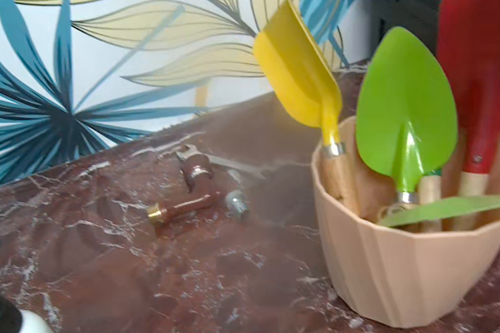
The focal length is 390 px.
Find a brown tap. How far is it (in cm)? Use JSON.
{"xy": [205, 190], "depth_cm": 45.4}
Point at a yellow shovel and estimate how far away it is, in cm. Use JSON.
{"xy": [290, 56], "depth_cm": 29.3}
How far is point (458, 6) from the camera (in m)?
0.251
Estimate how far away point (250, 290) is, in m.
0.373
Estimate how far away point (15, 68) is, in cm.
53.7
